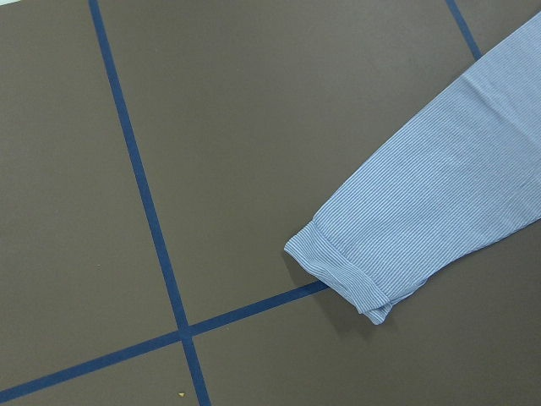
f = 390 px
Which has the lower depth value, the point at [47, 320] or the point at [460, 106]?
the point at [47, 320]
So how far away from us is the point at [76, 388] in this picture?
about 0.350 m
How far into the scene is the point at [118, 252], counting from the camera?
about 0.378 m
